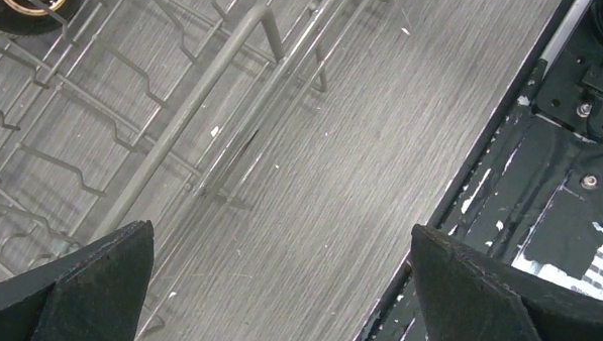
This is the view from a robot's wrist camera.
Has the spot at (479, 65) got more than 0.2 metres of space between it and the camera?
yes
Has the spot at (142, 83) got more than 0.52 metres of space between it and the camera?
no
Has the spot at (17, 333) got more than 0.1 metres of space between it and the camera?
no
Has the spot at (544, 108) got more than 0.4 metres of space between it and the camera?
no
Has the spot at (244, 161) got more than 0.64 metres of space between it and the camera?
no
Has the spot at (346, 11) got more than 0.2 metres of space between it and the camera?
yes
